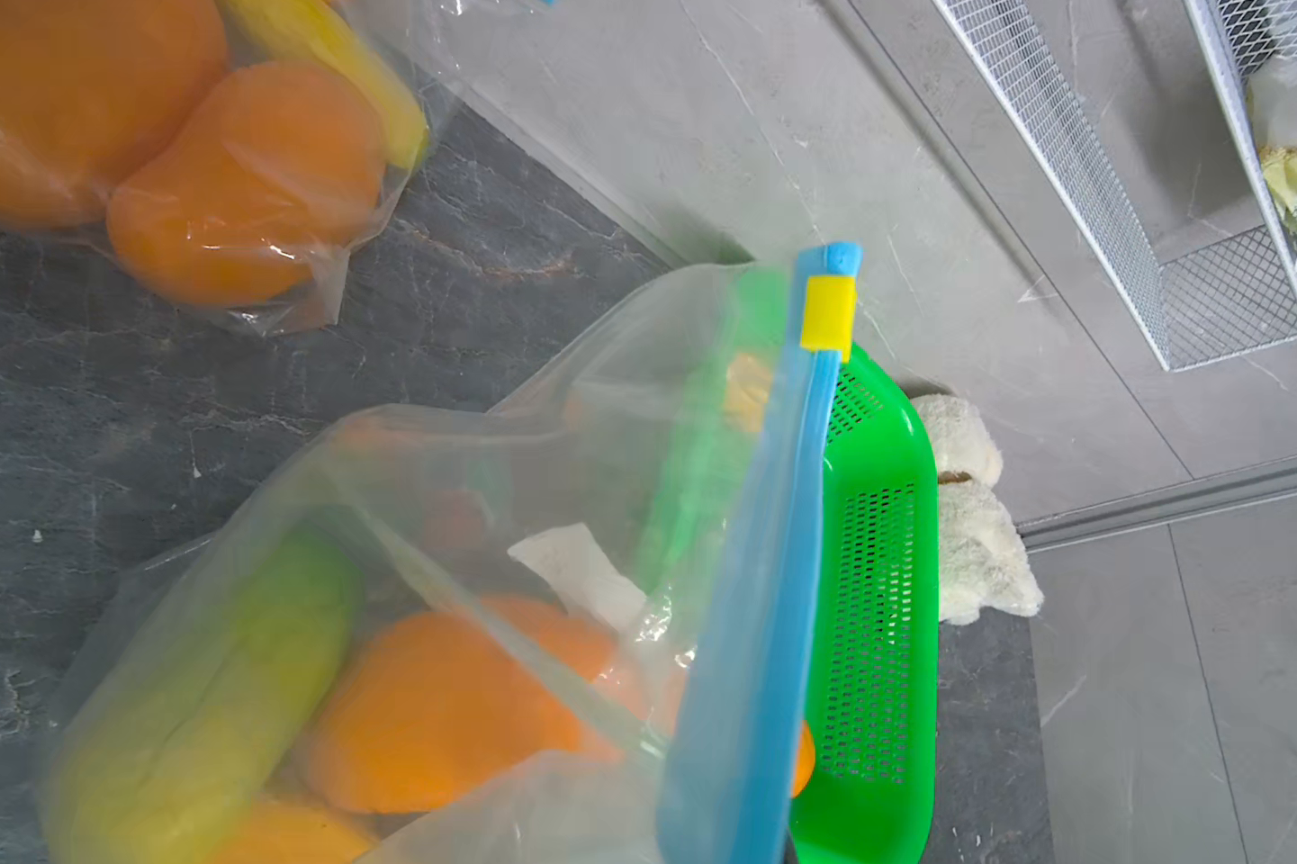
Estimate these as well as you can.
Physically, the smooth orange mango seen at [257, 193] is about 0.131 metres in length.
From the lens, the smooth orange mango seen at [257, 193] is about 0.239 metres away.
